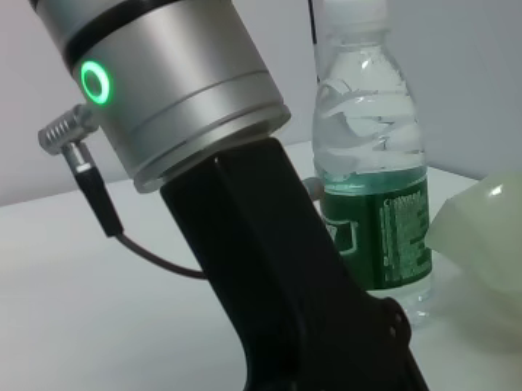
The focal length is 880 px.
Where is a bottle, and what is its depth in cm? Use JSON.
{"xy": [370, 162], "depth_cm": 44.8}
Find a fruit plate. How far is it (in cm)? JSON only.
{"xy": [506, 228], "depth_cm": 53.8}
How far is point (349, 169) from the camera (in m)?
0.450
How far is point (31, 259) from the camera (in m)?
0.657
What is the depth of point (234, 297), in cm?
26.2
